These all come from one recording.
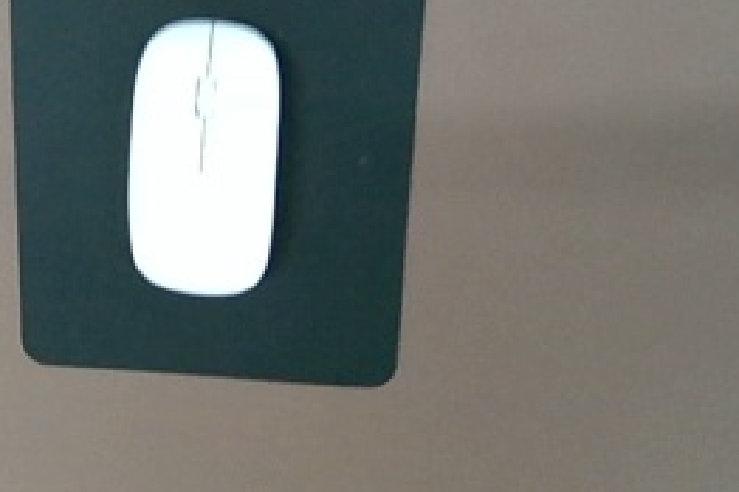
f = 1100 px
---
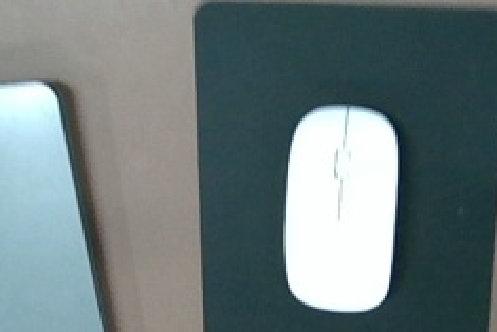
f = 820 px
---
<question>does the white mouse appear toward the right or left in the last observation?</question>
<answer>right</answer>
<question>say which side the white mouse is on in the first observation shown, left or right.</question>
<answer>left</answer>
